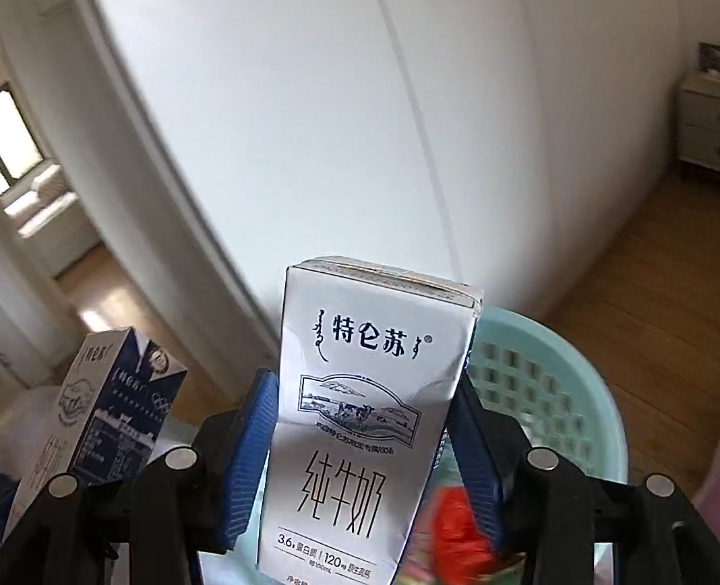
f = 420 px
Question: how far apart the teal basket seen at (580, 401) and the point at (187, 276)
In m, please.
Answer: around 1.030m

Question: Determine whether the point at (150, 327) is positioned farther from the camera than the teal basket seen at (580, 401). Return a boolean.
Answer: true

Question: quick q: the point at (187, 276) farther from cam than the point at (439, 213)? Return a boolean.
Answer: true

Question: Work out how far the point at (439, 213) is from the point at (150, 327). In m, please.
Answer: around 1.761m

